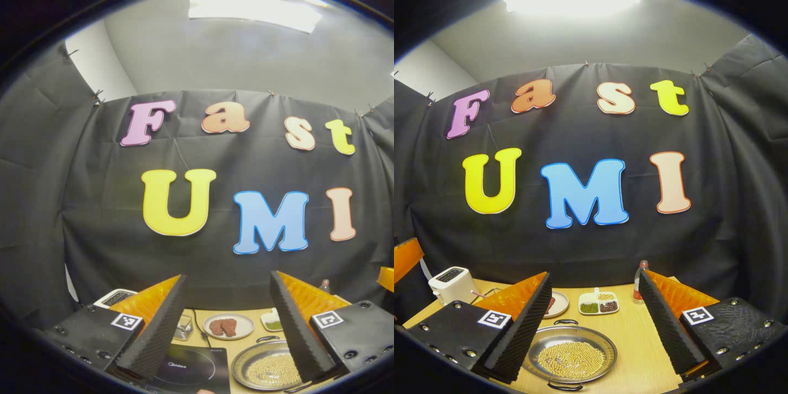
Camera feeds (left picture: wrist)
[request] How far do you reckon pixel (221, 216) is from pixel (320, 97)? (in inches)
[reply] approximately 101.5 in
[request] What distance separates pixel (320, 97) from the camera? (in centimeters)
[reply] approximately 168.3 cm
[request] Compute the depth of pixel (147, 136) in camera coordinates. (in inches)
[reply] approximately 35.2 in
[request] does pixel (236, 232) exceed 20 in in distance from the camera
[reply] yes
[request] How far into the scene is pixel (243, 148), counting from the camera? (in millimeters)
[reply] approximately 830 mm
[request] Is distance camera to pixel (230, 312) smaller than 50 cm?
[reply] no
